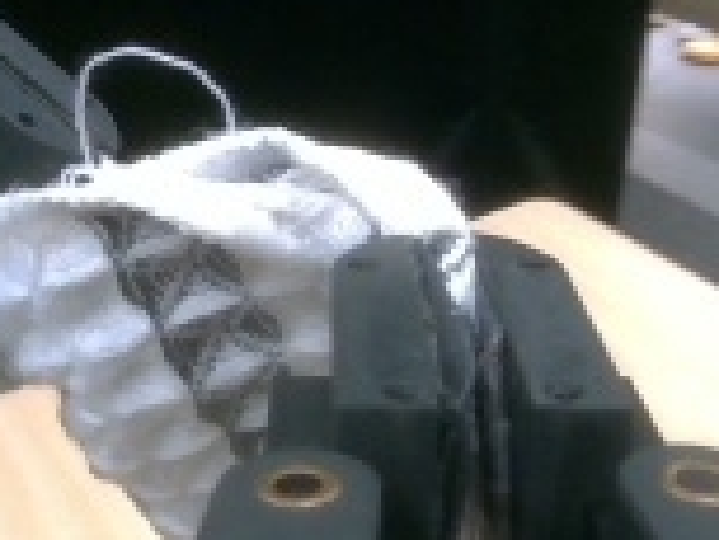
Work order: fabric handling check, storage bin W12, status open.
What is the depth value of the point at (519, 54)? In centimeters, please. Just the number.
160
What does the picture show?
A dark robot gripper is pinching a white fabric item with a dark pattern above a light wooden surface.
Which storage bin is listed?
The storage bin listed is W12.
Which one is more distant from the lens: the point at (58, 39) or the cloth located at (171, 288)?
point at (58, 39)
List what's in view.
Gripper, patterned white fabric, string loop, wooden surface
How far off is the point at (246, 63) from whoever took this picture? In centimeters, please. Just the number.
139
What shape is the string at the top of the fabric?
It forms a rounded, arching loop.
